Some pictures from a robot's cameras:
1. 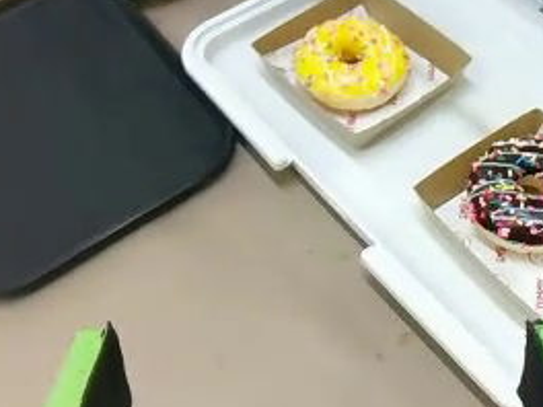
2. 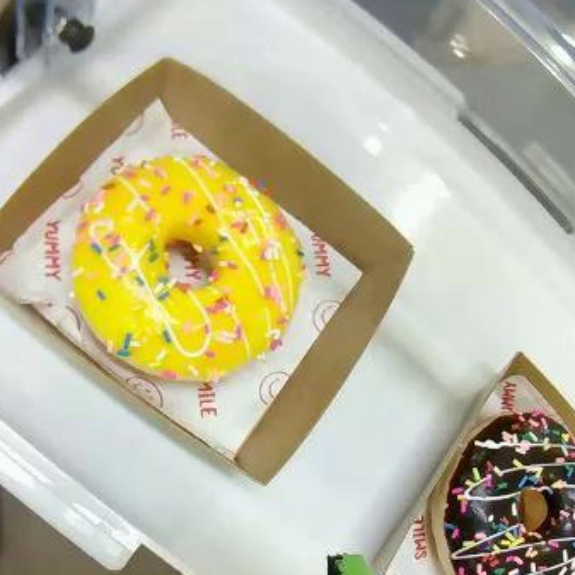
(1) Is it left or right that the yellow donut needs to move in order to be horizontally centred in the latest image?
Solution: right
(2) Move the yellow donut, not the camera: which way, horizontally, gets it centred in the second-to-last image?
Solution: left
